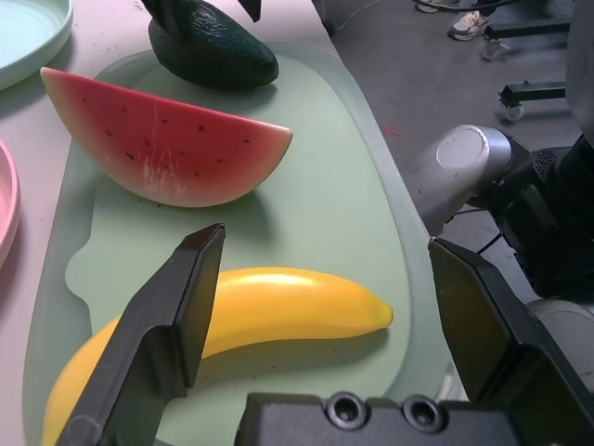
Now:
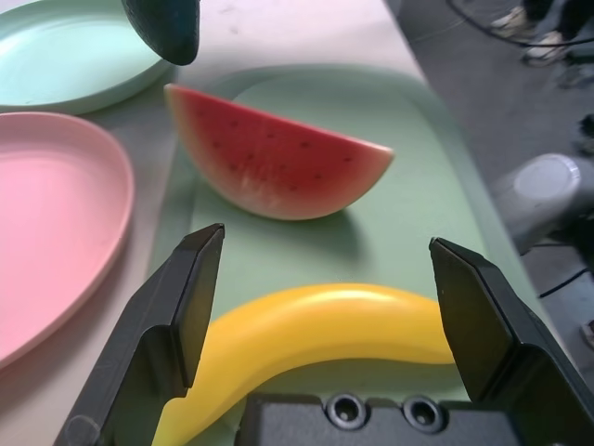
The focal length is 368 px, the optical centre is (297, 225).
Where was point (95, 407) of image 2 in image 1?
on the gripper
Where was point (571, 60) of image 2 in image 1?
[491, 35]
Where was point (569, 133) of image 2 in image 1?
[491, 104]
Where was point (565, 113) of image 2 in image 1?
[487, 85]
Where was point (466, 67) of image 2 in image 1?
[396, 42]
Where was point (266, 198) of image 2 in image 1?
[171, 186]
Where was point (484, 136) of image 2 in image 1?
[417, 110]
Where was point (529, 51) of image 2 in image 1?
[454, 26]
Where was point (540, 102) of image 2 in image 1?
[465, 75]
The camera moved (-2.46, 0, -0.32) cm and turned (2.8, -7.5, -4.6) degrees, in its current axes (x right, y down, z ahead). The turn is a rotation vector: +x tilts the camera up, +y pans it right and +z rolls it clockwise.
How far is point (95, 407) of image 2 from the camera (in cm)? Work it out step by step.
In image 1: it moves with the camera, so can't triangulate
Estimated depth ~ 6.2 cm
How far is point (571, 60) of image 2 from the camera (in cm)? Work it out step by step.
In image 1: (491, 35)
Lens distortion: small
With the camera's turn undone = (491, 35) rotated by (-2.8, 7.5, 4.6) degrees = (567, 61)
Shift in x = 567 - 571 = -4 px, too small to triangulate
Estimated depth ~ 161.4 cm
